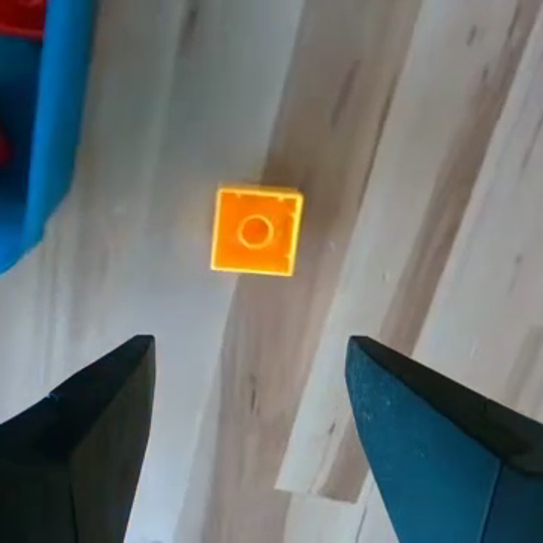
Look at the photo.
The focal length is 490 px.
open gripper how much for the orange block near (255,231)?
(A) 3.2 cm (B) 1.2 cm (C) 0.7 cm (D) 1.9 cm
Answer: (A)
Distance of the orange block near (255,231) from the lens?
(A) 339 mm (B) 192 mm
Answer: (B)
